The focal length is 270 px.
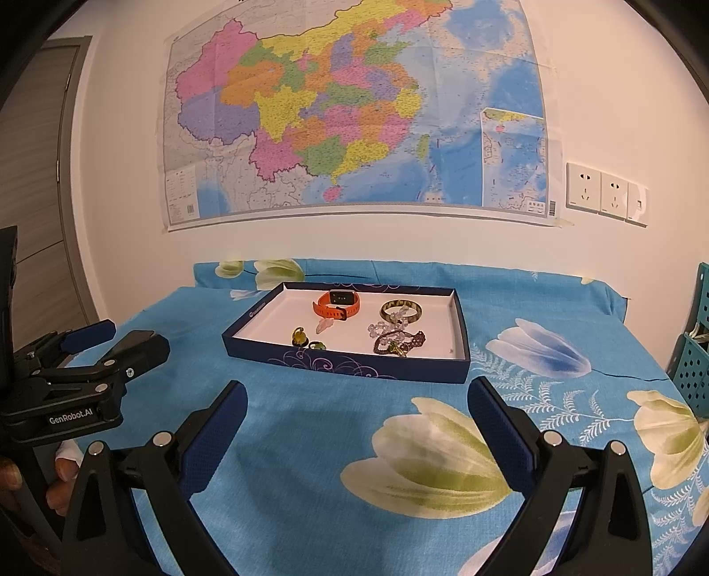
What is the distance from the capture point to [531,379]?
253 millimetres

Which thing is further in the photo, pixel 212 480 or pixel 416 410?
pixel 416 410

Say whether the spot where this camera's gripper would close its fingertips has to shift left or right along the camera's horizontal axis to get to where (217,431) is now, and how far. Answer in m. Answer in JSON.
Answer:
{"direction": "left", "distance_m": 0.049}

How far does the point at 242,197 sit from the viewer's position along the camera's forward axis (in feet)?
1.738

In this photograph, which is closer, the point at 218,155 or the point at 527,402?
the point at 527,402

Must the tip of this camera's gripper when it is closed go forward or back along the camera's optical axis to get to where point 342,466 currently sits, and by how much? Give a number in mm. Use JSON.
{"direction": "forward", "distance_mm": 60}

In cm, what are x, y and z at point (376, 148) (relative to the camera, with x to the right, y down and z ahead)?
(3.7, -28.3, 42.8)

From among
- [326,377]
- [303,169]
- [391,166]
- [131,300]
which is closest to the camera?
[326,377]

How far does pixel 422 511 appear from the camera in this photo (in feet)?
0.481

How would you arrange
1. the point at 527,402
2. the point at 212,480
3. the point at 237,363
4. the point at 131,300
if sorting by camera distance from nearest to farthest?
the point at 212,480 → the point at 527,402 → the point at 237,363 → the point at 131,300

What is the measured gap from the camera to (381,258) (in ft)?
1.697

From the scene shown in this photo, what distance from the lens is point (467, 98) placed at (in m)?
0.344

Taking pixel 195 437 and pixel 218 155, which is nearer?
pixel 195 437

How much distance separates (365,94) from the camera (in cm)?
38.2

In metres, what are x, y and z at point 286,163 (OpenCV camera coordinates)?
(-0.139, -0.286, 0.478)

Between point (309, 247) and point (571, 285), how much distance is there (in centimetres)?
54.5

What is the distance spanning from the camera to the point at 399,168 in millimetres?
437

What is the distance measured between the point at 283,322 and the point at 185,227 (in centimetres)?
46.4

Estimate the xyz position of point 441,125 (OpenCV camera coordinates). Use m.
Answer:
(0.149, -0.316, 0.381)

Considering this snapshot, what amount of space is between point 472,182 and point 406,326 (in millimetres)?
286

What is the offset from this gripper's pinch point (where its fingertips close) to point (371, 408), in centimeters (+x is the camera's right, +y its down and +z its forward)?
(1.3, 6.1, 11.8)

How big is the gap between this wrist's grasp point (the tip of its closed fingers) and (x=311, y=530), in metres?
0.121

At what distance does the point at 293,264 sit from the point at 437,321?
12.48 inches

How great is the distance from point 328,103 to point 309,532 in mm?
596

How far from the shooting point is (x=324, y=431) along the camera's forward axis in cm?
22.3

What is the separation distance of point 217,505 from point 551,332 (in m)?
0.452

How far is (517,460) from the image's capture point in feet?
0.203
